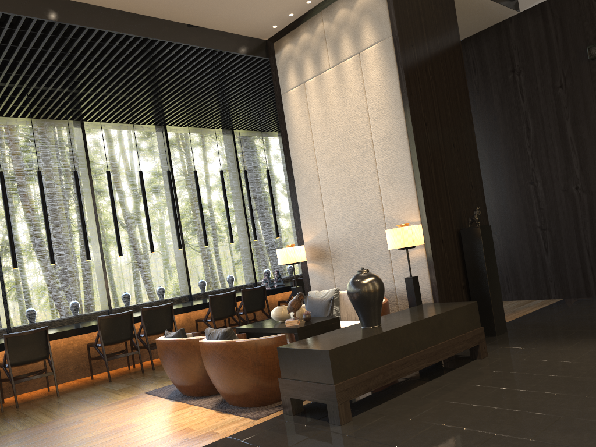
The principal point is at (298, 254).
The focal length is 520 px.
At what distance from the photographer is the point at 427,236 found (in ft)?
18.0

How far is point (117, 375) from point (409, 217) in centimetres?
425

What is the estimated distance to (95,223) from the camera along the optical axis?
849 cm

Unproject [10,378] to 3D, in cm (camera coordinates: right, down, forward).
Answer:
(-322, 139, 576)

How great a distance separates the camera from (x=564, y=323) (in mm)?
5703

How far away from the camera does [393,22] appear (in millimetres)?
5505

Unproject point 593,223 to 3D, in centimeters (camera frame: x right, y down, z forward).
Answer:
(403, -42, 703)

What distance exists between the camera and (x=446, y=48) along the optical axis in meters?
6.05

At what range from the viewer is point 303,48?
6.57 meters

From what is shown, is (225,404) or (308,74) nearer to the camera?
(225,404)

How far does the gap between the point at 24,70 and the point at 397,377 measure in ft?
18.7

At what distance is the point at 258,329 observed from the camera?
5308mm

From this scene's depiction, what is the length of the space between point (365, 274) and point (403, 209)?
174cm

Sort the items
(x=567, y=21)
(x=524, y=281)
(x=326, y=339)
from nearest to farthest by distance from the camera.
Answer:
1. (x=326, y=339)
2. (x=567, y=21)
3. (x=524, y=281)

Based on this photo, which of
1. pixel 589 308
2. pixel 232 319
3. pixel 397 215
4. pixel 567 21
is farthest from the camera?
pixel 232 319

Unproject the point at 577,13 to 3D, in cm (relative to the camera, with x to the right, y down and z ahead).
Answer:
(373, -321, 689)

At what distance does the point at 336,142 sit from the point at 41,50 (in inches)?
150

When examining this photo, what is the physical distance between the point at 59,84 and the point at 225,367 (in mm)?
4945

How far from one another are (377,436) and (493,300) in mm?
2972

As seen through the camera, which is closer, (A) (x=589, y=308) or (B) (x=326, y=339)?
(B) (x=326, y=339)

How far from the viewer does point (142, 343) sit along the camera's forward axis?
686 cm

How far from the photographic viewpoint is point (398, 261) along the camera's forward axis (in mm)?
5811

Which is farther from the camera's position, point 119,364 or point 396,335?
point 119,364
